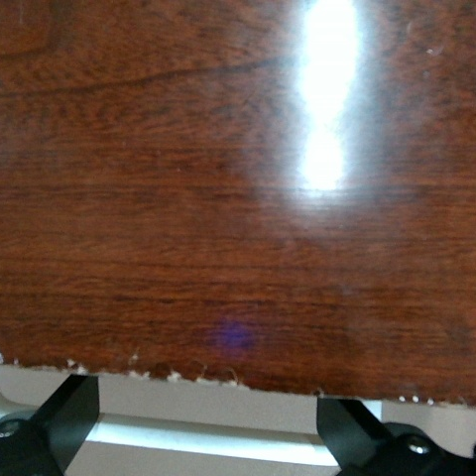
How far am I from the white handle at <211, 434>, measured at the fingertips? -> 0.020 m
